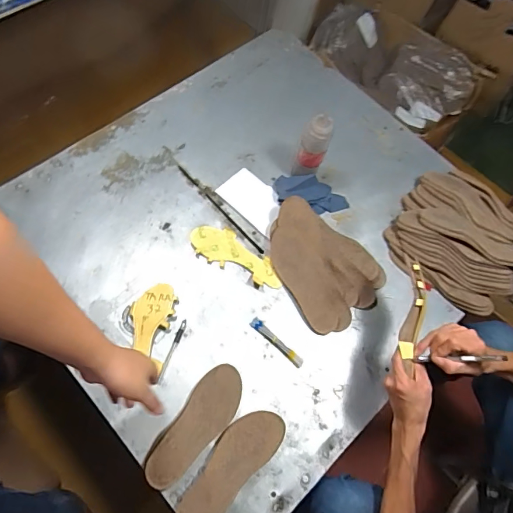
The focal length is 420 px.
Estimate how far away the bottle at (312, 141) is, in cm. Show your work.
Endpoints: (324, 114), (303, 175)
Real span ≈ 14.5 cm
Span in pixels = √((324 - 303)² + (175 - 114)²) = 65 px
Depth = focal length × real span / span in pixels = 420 × 14.5 / 65 = 93.7 cm
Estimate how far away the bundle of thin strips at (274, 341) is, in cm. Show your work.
Endpoints: (252, 320), (302, 364)
Real span ≈ 13.9 cm
Span in pixels = √((302 - 252)² + (364 - 320)²) = 67 px
Depth = focal length × real span / span in pixels = 420 × 13.9 / 67 = 87.1 cm
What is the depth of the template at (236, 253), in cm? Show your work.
Endpoints: (189, 236), (280, 280)
Real span ≈ 22.6 cm
Span in pixels = √((280 - 189)² + (280 - 236)²) = 101 px
Depth = focal length × real span / span in pixels = 420 × 22.6 / 101 = 94.0 cm
